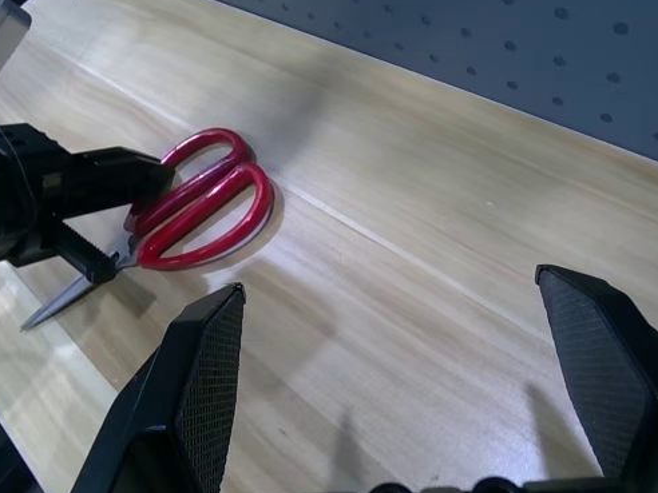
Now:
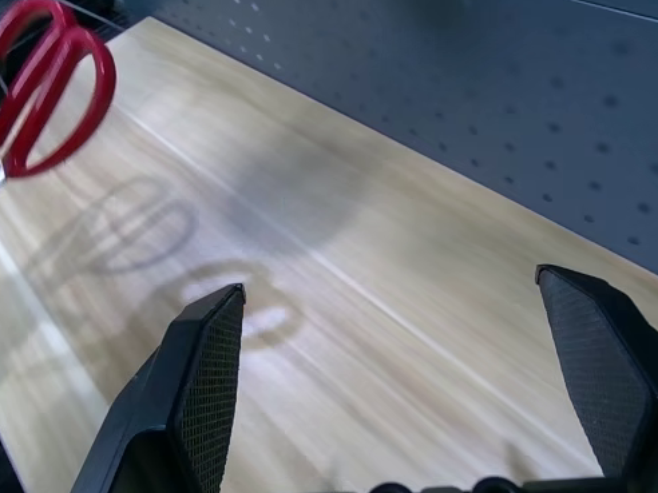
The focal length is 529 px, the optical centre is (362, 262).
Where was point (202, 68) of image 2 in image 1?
[144, 2]
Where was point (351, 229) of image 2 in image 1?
[312, 148]
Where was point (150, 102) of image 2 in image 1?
[95, 45]
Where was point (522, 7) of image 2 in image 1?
out of view
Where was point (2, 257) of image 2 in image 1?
out of view
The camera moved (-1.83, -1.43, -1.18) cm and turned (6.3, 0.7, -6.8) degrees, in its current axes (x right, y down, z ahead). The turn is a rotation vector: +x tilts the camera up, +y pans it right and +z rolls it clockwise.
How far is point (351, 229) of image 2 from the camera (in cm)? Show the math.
In image 1: (312, 148)
Lens distortion: small
With the camera's turn undone = (312, 148) rotated by (-6.3, -0.7, 6.8) degrees = (317, 202)
Shift in x = 317 - 351 = -34 px
Pixels from centre = 317 - 362 = -45 px
Depth = (focal length * move right - pixels from centre * move ahead) / shift = (529 * (-1.83) - (-45) * (-1.18)) / (-34) = (-968.07 - 53.1) / (-34) = -1021.17 / (-34) = 30.0 cm
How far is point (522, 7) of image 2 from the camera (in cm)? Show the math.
In image 1: out of view, so can't triangulate
Estimated depth ≈ 20.0 cm
